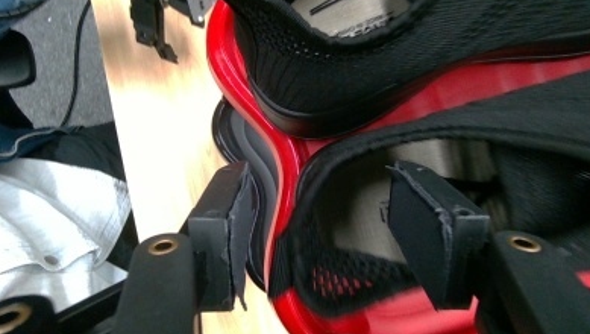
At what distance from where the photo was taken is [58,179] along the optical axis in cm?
50.8

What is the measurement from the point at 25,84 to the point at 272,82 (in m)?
0.460

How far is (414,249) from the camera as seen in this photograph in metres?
0.088

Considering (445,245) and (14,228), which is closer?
(445,245)

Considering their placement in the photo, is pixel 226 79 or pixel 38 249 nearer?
pixel 226 79

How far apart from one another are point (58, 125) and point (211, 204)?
1206 mm

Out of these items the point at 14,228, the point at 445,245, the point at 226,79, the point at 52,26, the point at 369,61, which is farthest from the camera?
the point at 52,26

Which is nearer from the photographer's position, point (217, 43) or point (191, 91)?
point (217, 43)

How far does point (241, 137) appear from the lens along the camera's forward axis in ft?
1.406

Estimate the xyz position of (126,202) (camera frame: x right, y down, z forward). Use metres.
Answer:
(-0.279, 0.059, 0.545)

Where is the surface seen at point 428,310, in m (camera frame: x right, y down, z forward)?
(0.083, 0.089, 0.204)

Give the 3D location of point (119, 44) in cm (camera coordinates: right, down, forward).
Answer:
(-28.0, -19.4, 51.7)

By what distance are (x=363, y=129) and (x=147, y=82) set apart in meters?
0.425

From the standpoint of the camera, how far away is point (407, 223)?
9.2 centimetres

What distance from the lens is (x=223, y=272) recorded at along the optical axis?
0.073 metres

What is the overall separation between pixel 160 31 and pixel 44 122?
2.810ft

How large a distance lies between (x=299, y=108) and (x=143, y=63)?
1.456 ft

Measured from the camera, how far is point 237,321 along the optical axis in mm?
487

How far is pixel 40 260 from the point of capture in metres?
0.402

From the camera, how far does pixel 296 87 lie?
0.159 m

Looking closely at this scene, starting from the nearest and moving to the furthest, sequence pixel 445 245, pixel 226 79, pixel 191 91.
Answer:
pixel 445 245
pixel 226 79
pixel 191 91

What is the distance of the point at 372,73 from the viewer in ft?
0.484

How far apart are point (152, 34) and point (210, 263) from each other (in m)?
0.428
